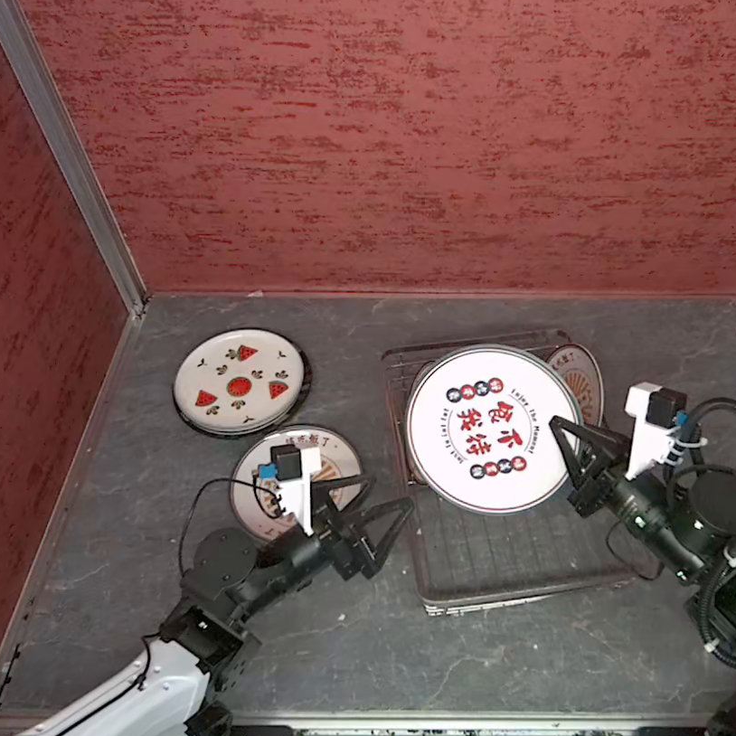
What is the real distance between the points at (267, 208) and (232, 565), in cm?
69.7
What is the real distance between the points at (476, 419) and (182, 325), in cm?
68.9
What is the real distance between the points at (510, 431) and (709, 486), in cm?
23.1
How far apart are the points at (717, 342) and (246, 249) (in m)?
0.88
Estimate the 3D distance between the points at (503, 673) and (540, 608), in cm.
9.8
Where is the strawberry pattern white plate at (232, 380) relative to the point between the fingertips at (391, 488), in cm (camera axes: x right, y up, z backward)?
-27.9, 11.2, -34.3
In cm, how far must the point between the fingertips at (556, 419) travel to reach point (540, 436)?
2.6
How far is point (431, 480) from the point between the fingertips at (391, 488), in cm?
5.1
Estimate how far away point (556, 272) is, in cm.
124.0
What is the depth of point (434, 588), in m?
0.89
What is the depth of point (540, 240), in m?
1.18
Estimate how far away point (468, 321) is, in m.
1.22
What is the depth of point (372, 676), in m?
0.82
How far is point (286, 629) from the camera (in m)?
0.86
